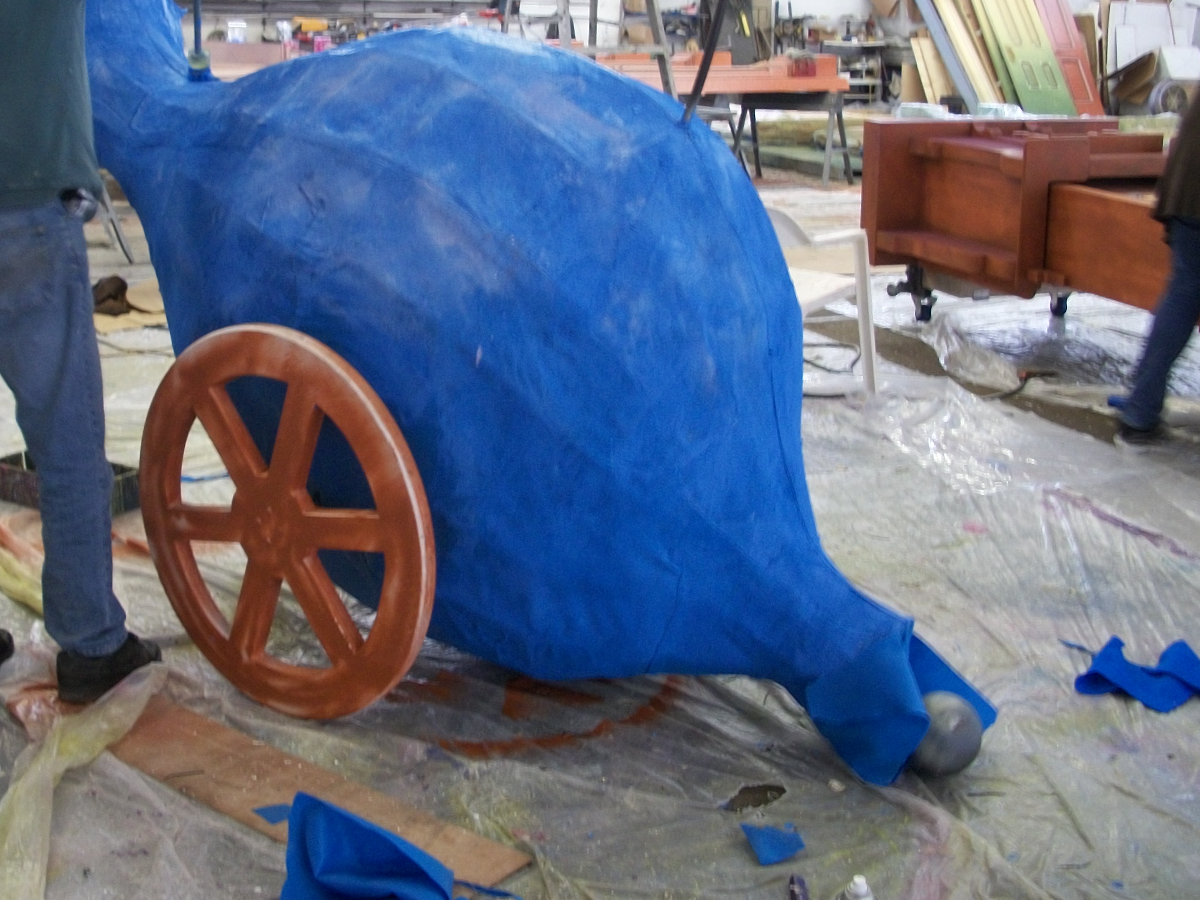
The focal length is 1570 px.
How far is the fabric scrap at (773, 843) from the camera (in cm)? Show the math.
Opposite edges: (749, 842), (804, 842)
Physical size ≈ 9.1 cm
Size in pixels = 804 − 749 = 55 px
Distance from the camera = focal length × physical size / size in pixels = 1570 × 9.1 / 55 = 259.8 cm
